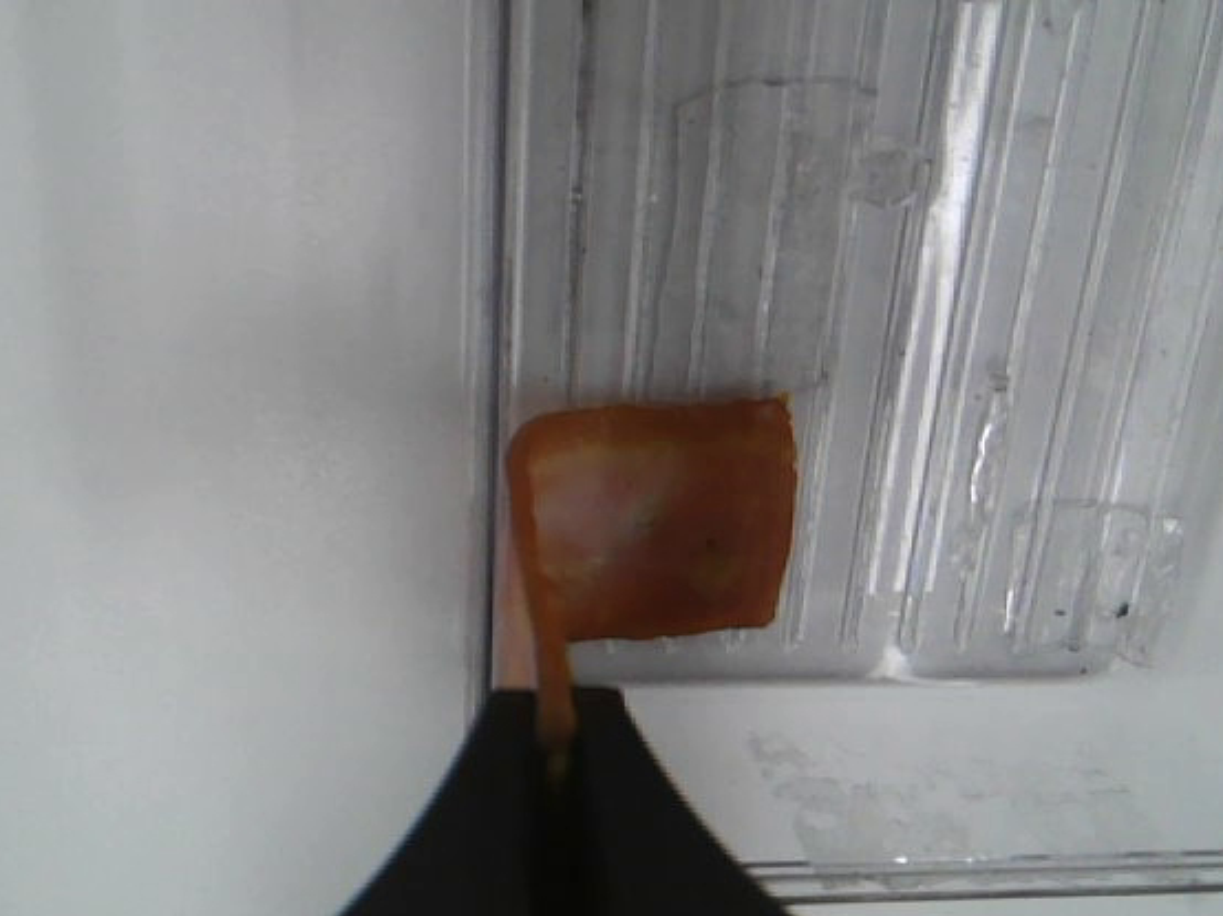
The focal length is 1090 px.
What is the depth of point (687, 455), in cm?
18.3
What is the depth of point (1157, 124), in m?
0.176
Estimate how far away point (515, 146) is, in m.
0.168
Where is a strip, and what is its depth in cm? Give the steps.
Position in the image: (654, 530)
Edge pixels: (520, 585), (791, 549)
Span in pixels = √((791 - 520)² + (585 - 549)²) = 273 px
Physical span ≈ 4.8 cm
Depth = focal length × physical span / span in pixels = 1090 × 4.8 / 273 = 19.2 cm
